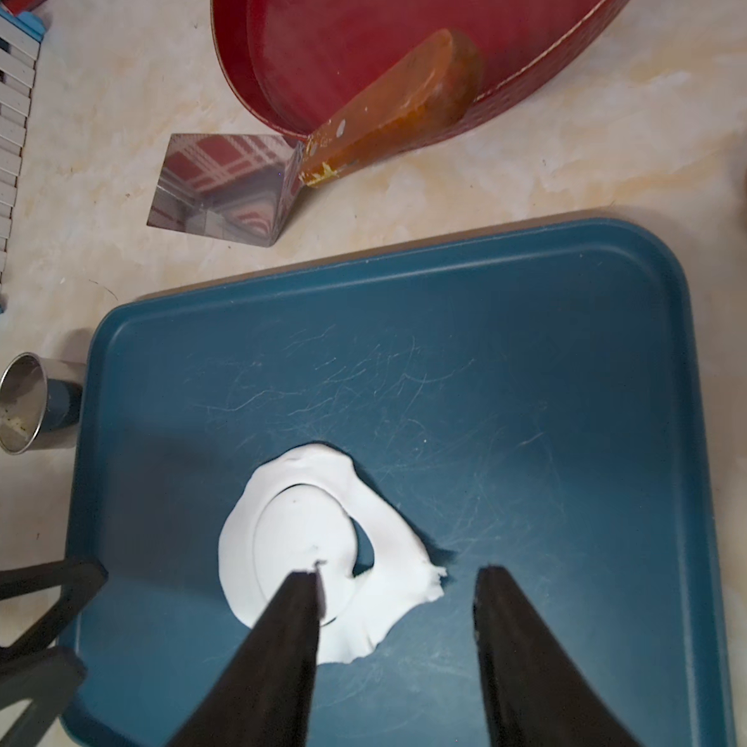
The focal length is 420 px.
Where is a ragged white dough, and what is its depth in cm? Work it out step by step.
Location: (279, 536)
Edge pixels: (249, 480), (379, 641)
Span in the image = sqrt((379 - 249)**2 + (641 - 480)**2) = 207 px
Actual span ~ 10.3 cm
Depth = focal length * actual span / span in the image = 420 * 10.3 / 207 = 20.9 cm
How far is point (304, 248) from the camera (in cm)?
26.2
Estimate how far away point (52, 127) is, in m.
0.42
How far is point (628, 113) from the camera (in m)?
0.19
